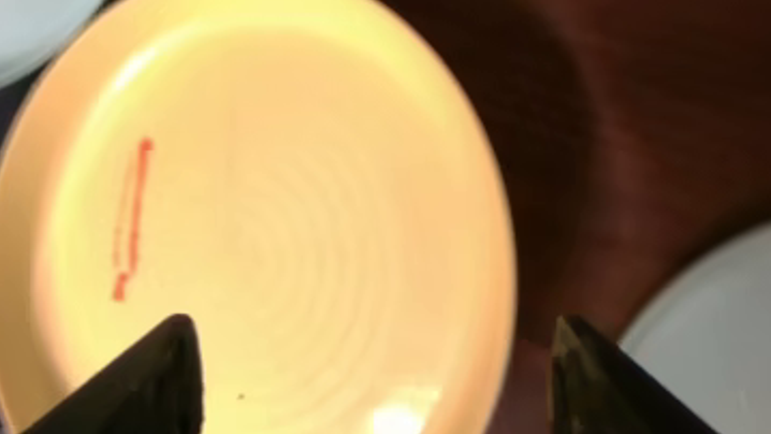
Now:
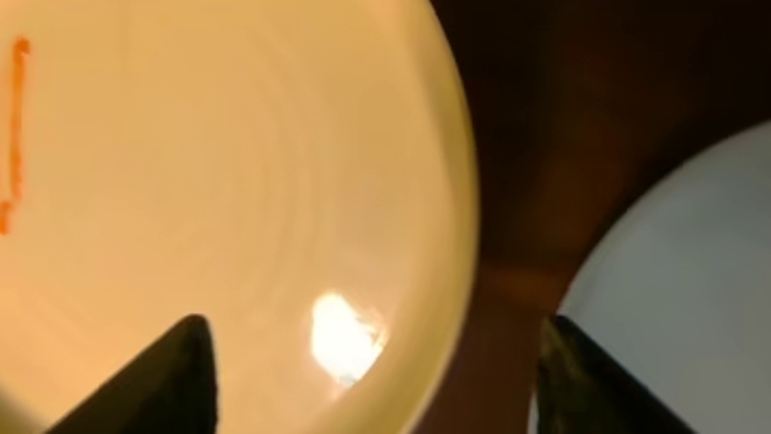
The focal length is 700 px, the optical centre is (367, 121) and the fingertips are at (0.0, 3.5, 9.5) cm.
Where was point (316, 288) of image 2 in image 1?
[374, 356]
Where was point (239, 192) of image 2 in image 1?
[314, 272]
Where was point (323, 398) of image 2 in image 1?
out of view
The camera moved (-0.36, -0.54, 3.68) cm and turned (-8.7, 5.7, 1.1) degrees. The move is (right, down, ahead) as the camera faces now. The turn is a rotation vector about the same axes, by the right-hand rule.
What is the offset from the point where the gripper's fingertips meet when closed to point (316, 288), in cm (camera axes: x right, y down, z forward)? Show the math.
Same point in image 1: (374, 356)
Lens distortion: small
Corrected for the turn = (374, 356) rotated by (8.7, -5.7, -1.1) degrees = (308, 244)
Parallax in y = 244 − 288 = -44 px
Pixels from centre = 244 − 121 = 123 px
Depth = (focal length × move down − pixels from centre × move ahead) ÷ parallax = (700 × (-0.54) − 123 × 3.68) ÷ (-44) = (-378 − 452.64) ÷ (-44) = -830.64 ÷ (-44) = 18.9 cm
Right of the camera = (x − centre x) × depth ÷ focal length = (316 − 367) × 18.9 ÷ 700 = -1.4 cm
Down from the camera = (y − centre y) × depth ÷ focal length = (288 − 121) × 18.9 ÷ 700 = 4.5 cm
Offset = (right, down, depth) − fingertips = (-1.4, 4.5, 18.9) − (0.0, 3.5, 9.5) = (-1.4, 1.0, 9.4) cm
Between the fingers? no
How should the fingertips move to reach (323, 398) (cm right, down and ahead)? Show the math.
Same point in image 1: out of view, so can't triangulate
Depth ≈ 17.9 cm
Right of the camera = (x − centre x) × depth ÷ focal length = (323 − 367) × 17.9 ÷ 700 = -1.1 cm
Down from the camera = (y − centre y) × depth ÷ focal length = (398 − 121) × 17.9 ÷ 700 = 7.1 cm
Offset = (right, down, depth) − fingertips = (-1.1, 7.1, 17.9) − (0.0, 3.5, 9.5) = (-1.1, 3.6, 8.4) cm
Between the fingers? no
